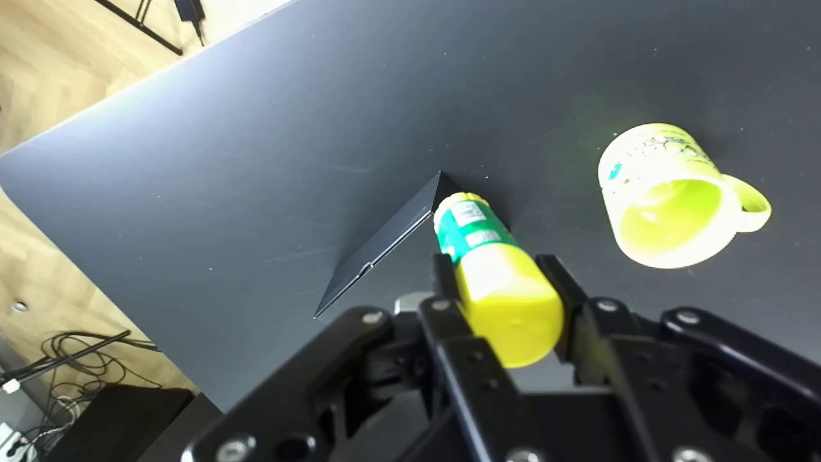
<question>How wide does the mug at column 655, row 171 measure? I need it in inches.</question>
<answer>approx. 4.9 in</answer>
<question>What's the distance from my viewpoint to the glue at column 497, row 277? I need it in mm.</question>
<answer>approx. 144 mm</answer>
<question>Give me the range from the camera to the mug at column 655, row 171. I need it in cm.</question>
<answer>approx. 35.0 cm</answer>
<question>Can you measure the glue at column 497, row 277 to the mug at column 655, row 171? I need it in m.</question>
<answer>approx. 0.264 m</answer>
